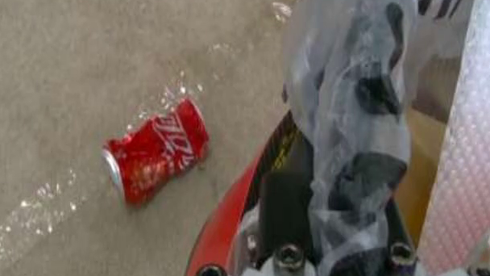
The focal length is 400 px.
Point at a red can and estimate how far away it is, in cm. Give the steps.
Location: (156, 150)
Endpoints: (114, 179), (204, 128)
Size in the image = sqrt((204 - 114)^2 + (179 - 128)^2) = 103 px
Actual size ≈ 11.9 cm
Distance from the camera = focal length * actual size / size in the image = 400 * 11.9 / 103 = 46.2 cm
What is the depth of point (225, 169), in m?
0.540
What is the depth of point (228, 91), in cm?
58.5
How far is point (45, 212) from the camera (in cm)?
45.1
